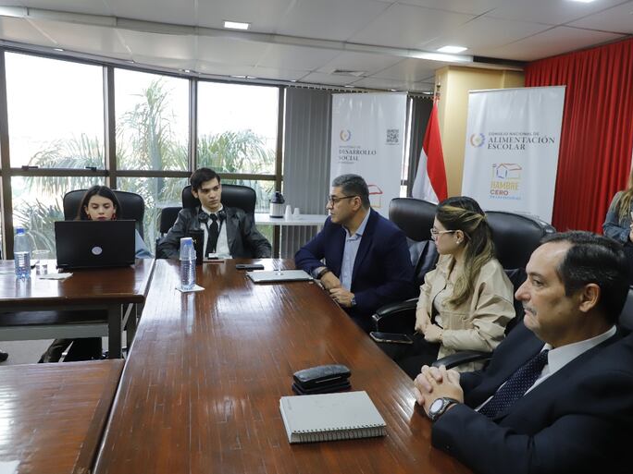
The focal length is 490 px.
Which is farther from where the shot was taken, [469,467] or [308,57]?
[308,57]

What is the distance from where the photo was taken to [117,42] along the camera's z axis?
4319 millimetres

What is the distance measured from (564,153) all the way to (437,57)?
5.11ft

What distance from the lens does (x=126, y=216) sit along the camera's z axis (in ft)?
12.0

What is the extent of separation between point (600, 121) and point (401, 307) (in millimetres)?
3130

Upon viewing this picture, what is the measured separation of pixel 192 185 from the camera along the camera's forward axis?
346 cm

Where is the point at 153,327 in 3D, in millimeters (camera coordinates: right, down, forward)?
(-585, 325, 1754)

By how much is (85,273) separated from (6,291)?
1.33 feet

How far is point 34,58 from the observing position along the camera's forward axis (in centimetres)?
474

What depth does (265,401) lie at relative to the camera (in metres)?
1.22

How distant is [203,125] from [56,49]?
181cm

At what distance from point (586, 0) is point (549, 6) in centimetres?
22

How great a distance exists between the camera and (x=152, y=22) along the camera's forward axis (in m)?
3.90

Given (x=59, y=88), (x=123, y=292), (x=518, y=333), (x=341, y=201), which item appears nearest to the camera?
(x=518, y=333)

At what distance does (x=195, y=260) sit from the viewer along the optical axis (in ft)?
9.15

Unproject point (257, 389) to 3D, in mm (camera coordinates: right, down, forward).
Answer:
(-155, 402, 1283)

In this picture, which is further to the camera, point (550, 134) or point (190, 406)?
point (550, 134)

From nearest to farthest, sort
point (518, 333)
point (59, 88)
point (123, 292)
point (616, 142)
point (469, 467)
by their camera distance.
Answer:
point (469, 467)
point (518, 333)
point (123, 292)
point (616, 142)
point (59, 88)

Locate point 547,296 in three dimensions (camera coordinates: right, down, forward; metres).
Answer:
(0.54, 0.14, 1.13)

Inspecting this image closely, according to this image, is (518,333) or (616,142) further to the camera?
(616,142)

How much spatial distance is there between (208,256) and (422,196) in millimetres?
2944

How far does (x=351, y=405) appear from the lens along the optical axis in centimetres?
116

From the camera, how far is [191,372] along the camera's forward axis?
138cm
